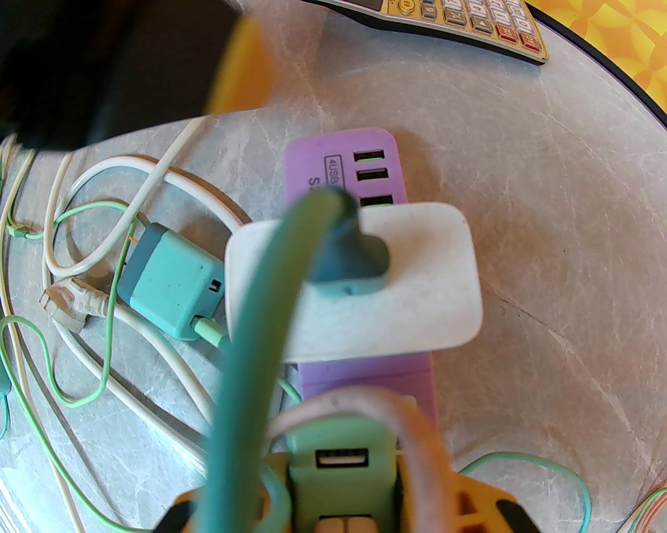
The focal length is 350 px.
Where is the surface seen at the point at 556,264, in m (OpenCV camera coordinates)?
(0.115, -0.011, 0.155)

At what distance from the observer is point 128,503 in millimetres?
145

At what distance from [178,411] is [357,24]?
0.278 m

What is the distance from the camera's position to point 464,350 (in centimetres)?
15.1

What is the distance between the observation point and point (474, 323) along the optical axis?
69 millimetres

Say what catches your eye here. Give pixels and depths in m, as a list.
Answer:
- green plug [339, 458]: 0.075 m
- loose teal charger [172, 280]: 0.144 m
- purple socket strip [359, 156]: 0.140 m
- white adapter [417, 280]: 0.071 m

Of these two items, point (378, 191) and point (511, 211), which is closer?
point (378, 191)

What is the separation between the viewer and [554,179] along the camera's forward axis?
16.5 cm

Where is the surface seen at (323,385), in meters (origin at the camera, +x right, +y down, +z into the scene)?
(-0.005, 0.036, 0.123)

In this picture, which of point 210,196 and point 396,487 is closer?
point 396,487

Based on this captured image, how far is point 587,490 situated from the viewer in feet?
0.414

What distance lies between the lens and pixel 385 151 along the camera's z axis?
139 mm

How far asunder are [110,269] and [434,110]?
8.36 inches

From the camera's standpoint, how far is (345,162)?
14.0 centimetres

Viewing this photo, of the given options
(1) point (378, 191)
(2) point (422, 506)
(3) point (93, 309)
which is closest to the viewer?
(2) point (422, 506)

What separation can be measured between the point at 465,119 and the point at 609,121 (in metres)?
0.131

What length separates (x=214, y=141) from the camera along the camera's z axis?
0.187 metres

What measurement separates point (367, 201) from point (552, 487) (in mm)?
172
